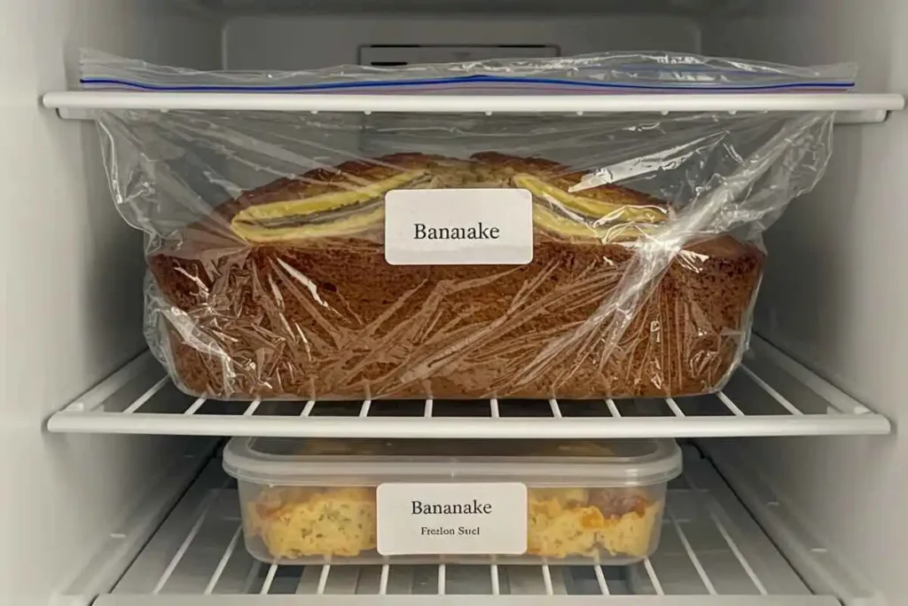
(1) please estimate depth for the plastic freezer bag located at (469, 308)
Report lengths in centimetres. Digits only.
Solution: 51.0
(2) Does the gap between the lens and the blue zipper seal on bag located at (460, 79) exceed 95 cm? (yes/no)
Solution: no
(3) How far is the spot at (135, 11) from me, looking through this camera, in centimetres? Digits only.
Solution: 57.4
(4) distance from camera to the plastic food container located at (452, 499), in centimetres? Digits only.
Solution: 51.9
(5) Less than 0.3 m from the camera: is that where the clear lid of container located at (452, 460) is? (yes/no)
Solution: no
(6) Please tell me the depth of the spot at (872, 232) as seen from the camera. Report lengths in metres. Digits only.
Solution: 0.511
